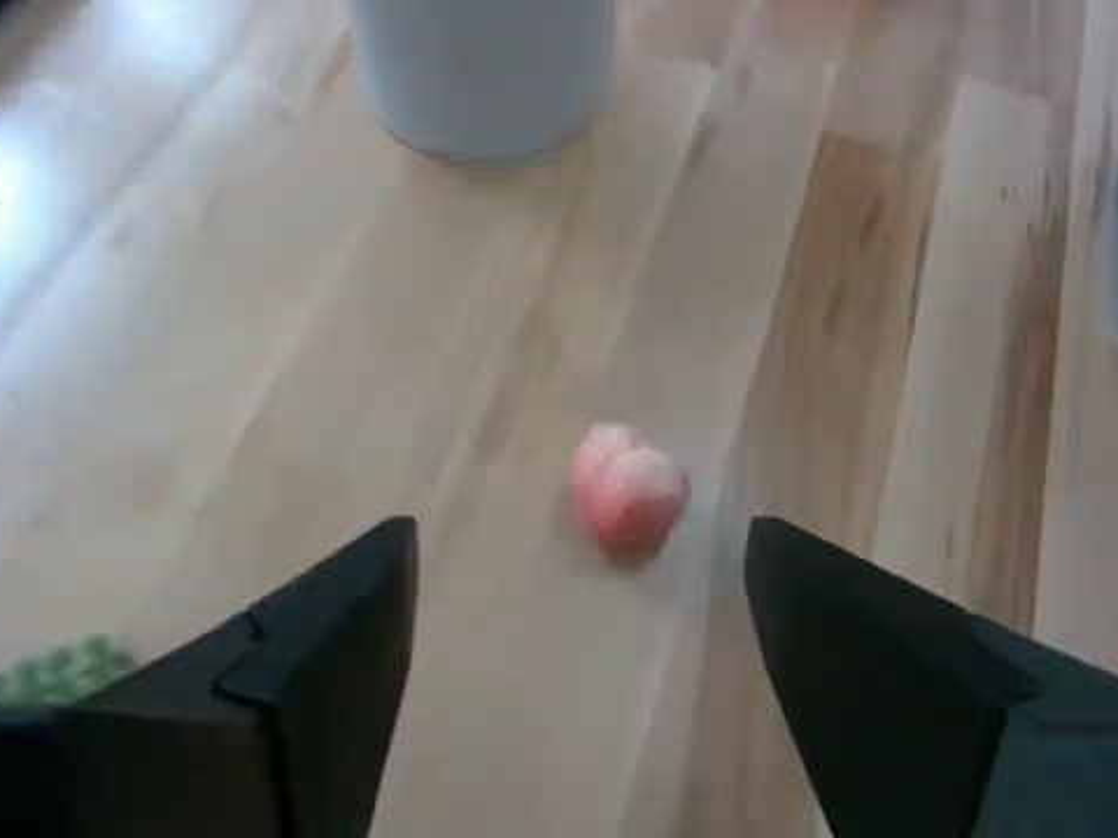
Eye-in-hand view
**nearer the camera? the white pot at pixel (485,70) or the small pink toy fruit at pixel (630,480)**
small pink toy fruit

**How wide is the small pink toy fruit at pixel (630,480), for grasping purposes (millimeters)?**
31

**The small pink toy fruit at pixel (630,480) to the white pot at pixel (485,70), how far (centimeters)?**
13.9

